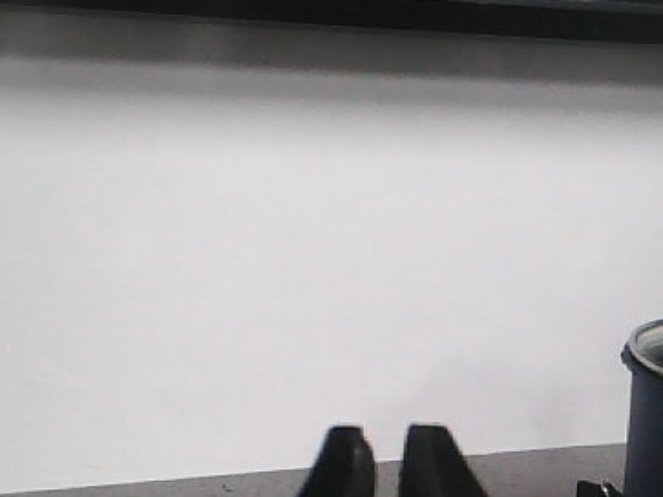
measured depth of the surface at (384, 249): 62.9 centimeters.
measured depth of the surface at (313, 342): 63.1 centimeters.
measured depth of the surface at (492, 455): 66.5 centimeters.
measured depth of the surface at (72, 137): 57.6 centimeters.
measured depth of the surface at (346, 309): 63.1 centimeters.
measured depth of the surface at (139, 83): 57.8 centimeters.
